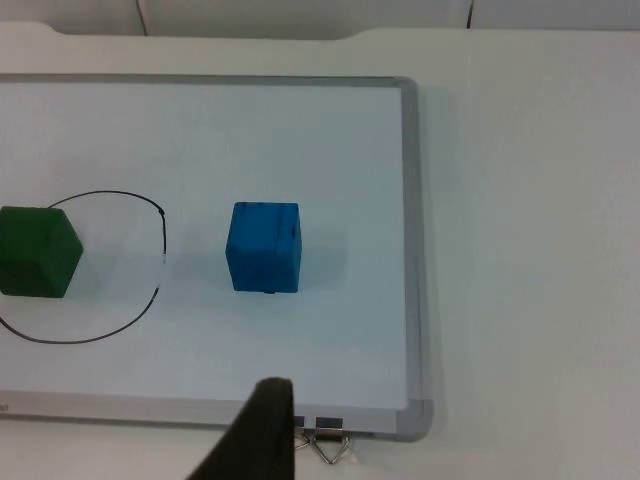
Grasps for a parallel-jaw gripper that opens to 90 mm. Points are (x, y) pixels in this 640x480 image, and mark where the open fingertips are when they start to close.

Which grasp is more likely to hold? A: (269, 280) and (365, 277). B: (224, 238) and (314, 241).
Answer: B

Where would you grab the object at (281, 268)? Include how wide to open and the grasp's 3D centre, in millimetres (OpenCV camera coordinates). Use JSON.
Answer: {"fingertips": [[221, 251], [312, 253]], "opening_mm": 71, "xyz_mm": [-40, -4, 465]}

